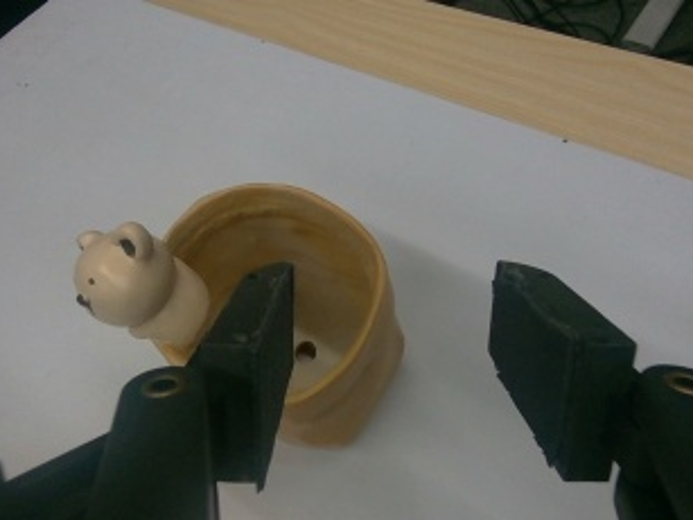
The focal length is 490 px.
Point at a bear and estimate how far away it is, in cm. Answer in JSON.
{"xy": [141, 290], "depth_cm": 12.2}
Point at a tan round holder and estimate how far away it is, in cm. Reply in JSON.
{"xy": [256, 224], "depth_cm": 16.2}
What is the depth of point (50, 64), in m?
0.34
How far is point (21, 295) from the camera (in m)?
0.25
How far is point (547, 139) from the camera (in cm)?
23.9
